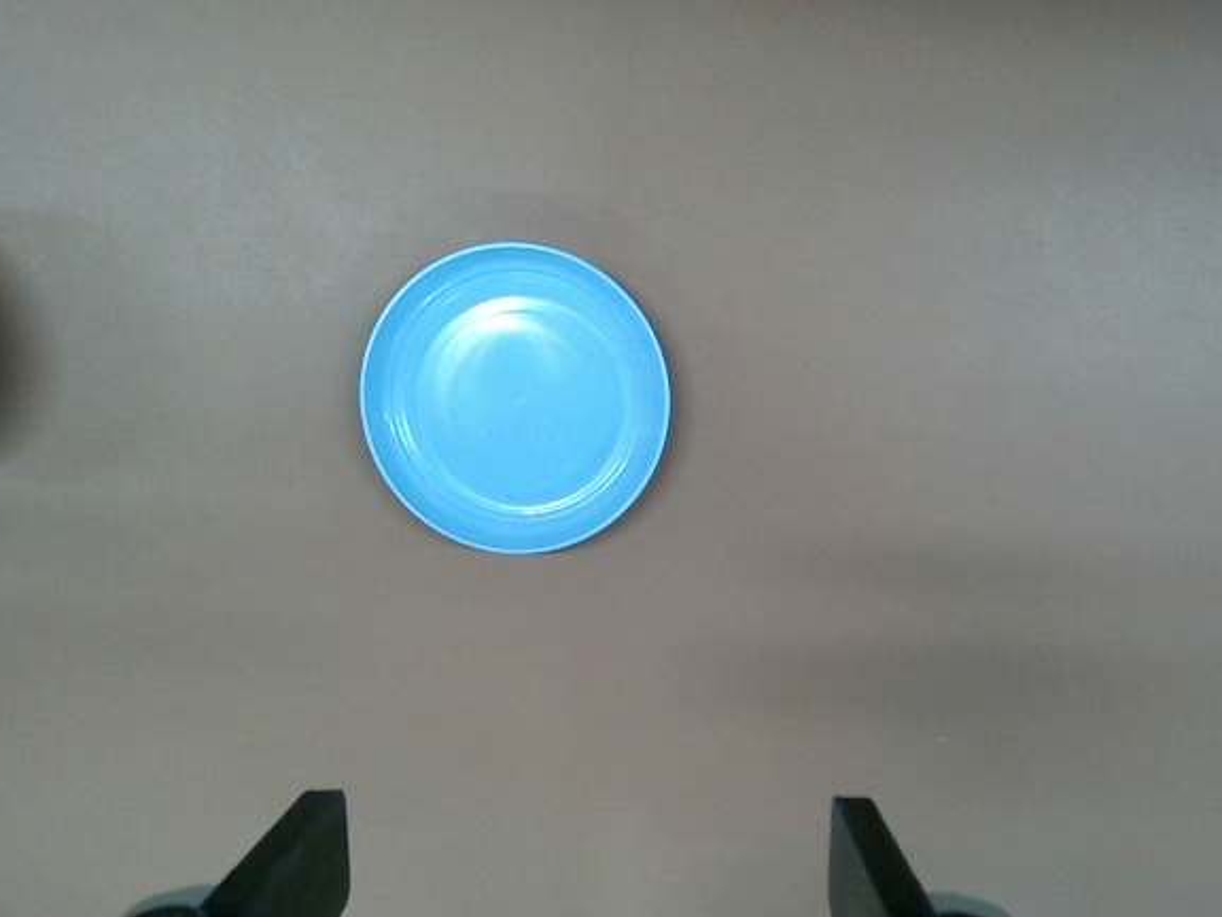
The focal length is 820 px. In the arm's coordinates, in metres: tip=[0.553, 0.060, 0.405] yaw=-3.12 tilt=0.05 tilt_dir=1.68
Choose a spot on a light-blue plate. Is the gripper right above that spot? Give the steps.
Light-blue plate: at (514, 376)
Where the gripper would land: (625, 505)
Offset right in the image: about -0.071 m
Offset up in the image: about 0.085 m
Image right, in the arm's axes = (cos(yaw), sin(yaw)) = (cos(-3.12), sin(-3.12)) = (-1.000, -0.022)
Image up, in the arm's axes = (-sin(yaw), cos(yaw)) = (0.022, -1.000)
Move = offset right * image right + offset up * image up = -0.071 * (-1.000, -0.022) + 0.085 * (0.022, -1.000) = (0.073, -0.083) m
New position = tip + move = (0.553, 0.060) + (0.073, -0.083) = (0.626, -0.023) m
Length of the move = sqrt(0.073^2 + (-0.083)^2) = 0.111 m
Lined up (within 0.02 m)? 0.111 >= 0.02, so no
